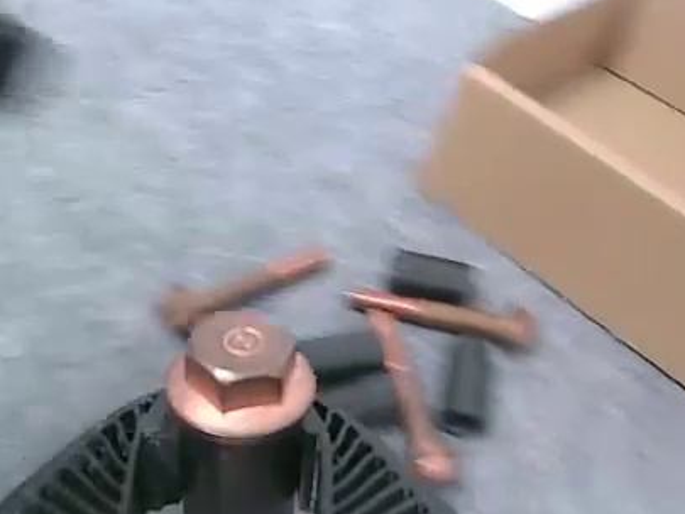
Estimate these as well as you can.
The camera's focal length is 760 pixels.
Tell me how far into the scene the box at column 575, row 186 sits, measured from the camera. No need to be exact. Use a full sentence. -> Measured from the camera, the box at column 575, row 186 is 29 cm away.
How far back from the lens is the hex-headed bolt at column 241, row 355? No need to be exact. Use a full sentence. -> The hex-headed bolt at column 241, row 355 has a depth from the camera of 11 cm.
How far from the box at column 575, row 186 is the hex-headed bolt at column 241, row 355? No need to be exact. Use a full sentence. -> The 3D distance between the hex-headed bolt at column 241, row 355 and the box at column 575, row 186 comes to 22 cm.
